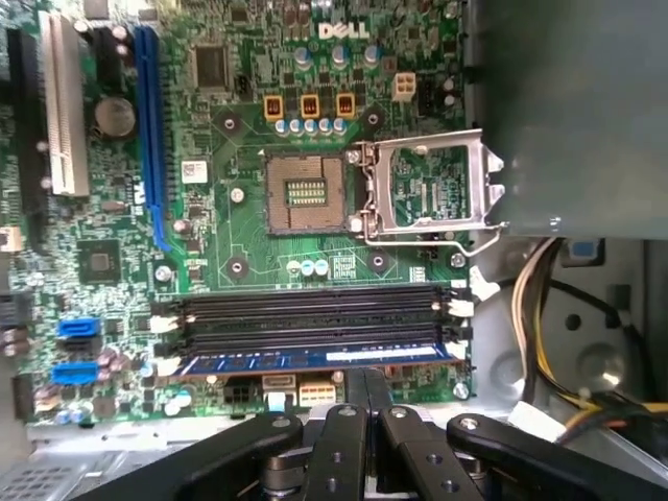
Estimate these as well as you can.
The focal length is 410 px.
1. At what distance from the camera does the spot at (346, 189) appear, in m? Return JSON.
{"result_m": 0.218}
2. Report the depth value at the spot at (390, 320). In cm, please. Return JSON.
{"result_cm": 22.0}
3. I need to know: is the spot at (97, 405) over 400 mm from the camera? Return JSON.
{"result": false}
